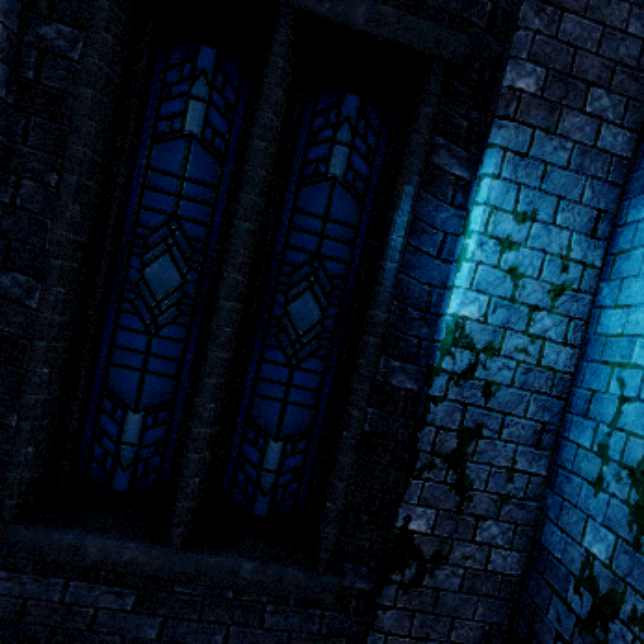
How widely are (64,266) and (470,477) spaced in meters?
2.90

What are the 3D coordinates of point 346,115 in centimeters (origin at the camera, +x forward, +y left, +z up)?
(454, -22, 144)

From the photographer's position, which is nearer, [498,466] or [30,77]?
[498,466]

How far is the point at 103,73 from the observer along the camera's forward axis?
4116 millimetres

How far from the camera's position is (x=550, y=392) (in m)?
3.87

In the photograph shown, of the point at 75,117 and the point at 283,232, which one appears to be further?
the point at 283,232

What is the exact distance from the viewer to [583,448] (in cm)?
367

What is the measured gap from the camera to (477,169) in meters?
4.08

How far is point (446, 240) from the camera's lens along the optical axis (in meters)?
4.17

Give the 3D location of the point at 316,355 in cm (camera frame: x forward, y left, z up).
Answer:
(451, 2, -27)

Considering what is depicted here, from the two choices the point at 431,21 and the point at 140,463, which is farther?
the point at 140,463

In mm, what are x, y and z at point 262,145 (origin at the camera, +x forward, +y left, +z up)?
(4060, 328, 1072)

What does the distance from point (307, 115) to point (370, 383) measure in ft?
6.41

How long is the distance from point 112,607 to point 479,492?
104 inches

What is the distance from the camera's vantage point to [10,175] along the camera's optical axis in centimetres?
418

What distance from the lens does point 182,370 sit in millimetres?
4511

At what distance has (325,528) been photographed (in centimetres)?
402

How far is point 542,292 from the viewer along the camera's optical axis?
12.7ft

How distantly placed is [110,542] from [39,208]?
7.04 feet

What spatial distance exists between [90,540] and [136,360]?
4.12ft

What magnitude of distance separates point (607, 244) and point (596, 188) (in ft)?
1.23
